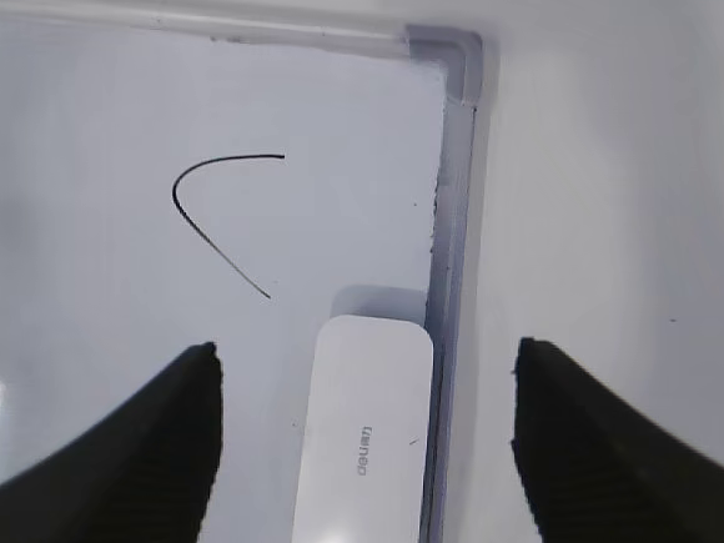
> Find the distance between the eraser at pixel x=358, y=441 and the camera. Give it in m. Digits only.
0.305
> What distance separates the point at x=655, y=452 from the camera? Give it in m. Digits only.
0.081
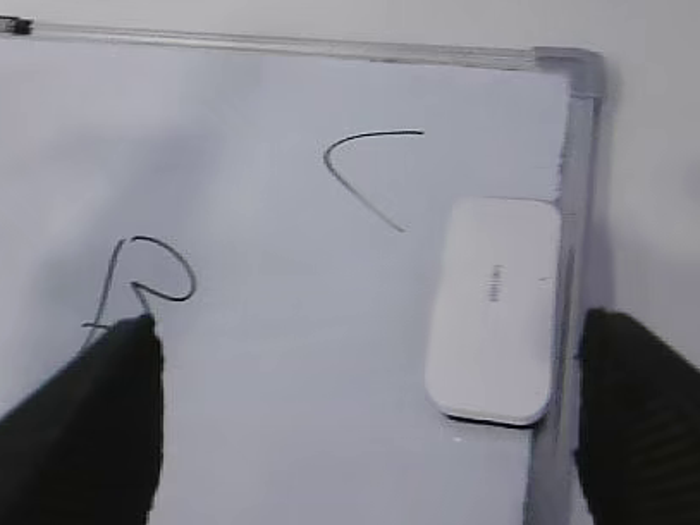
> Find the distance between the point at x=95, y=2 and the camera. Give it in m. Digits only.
0.714
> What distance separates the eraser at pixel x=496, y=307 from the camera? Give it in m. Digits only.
0.433
